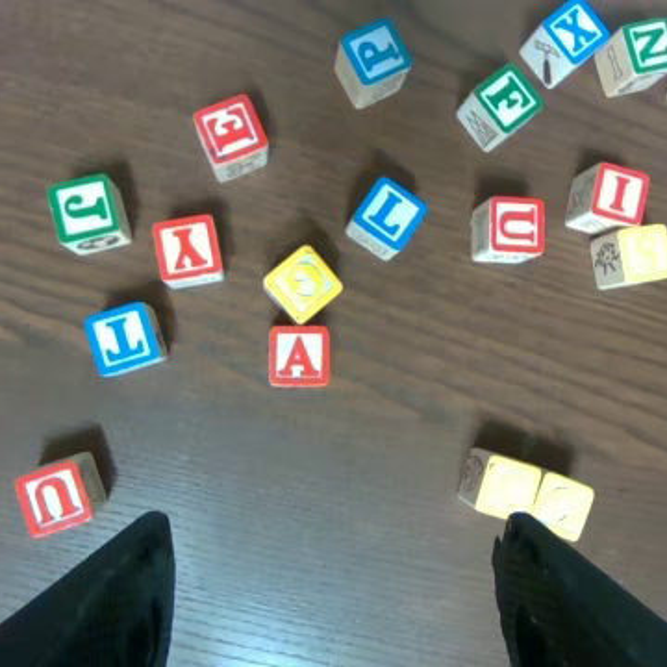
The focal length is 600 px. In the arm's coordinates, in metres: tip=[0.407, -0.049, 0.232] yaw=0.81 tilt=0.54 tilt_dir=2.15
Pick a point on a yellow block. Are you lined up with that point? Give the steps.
Yellow block: pixel (302, 286)
Going straight down, the gripper lands at: (268, 426)
Error right in the picture ~ 0.015 m
Error up in the picture ~ 0.073 m
Picture right, in the arm's axes = (cos(yaw), sin(yaw)) = (cos(0.81), sin(0.81)) = (0.689, 0.724)
Picture up, in the arm's axes = (-sin(yaw), cos(yaw)) = (-0.724, 0.689)
Move = error right * picture right + error up * picture up = 0.015 * (0.689, 0.724) + 0.073 * (-0.724, 0.689) = (-0.043, 0.061) m
Target = tip + move = (0.407, -0.049) + (-0.043, 0.061) = (0.364, 0.012) m
Distance to move = sqrt((-0.043)**2 + 0.061**2) = 0.075 m
Lined up (within 0.02 m)? 0.075 >= 0.02, so no
